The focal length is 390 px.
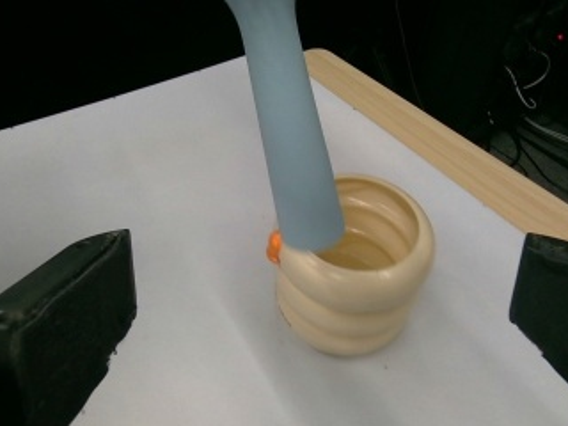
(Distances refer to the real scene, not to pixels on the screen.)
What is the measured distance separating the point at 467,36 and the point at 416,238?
3.926 feet

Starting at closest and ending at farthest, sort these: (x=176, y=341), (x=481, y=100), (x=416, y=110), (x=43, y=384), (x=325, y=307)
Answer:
(x=43, y=384) < (x=325, y=307) < (x=176, y=341) < (x=416, y=110) < (x=481, y=100)

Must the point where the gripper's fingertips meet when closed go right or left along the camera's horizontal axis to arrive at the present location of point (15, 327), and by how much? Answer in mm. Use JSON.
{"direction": "left", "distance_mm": 48}

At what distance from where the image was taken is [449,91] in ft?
4.294

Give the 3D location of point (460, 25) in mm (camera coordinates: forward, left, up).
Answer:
(1174, -540, 573)

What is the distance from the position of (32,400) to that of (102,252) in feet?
0.092

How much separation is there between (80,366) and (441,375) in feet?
0.885

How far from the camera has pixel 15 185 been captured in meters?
0.401

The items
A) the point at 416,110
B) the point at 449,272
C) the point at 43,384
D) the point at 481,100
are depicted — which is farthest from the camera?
the point at 481,100

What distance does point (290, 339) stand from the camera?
0.293m

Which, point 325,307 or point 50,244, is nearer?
point 325,307

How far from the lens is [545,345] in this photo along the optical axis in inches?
3.04

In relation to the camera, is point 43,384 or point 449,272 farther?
point 449,272

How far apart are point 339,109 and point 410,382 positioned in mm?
336

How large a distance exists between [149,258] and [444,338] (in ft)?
0.831

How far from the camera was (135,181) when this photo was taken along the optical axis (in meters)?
0.406

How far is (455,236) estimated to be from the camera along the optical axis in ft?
1.172

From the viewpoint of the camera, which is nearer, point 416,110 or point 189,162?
point 189,162

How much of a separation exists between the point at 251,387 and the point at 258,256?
112 millimetres

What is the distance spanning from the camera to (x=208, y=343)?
0.956ft

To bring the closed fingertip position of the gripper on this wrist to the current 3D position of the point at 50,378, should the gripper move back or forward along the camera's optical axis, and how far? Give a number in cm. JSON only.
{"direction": "back", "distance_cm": 5.1}

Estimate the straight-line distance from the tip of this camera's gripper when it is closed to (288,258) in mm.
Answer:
119

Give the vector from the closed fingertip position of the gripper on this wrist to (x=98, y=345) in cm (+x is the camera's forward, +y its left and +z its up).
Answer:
(-3.8, 4.5, -1.7)

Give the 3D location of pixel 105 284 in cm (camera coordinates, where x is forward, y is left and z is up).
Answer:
(7.6, 3.6, -1.4)

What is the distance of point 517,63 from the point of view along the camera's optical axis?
1.399 metres

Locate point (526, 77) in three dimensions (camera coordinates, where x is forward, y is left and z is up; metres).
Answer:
(1.406, -0.888, 0.498)

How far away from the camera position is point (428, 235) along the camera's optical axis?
236mm
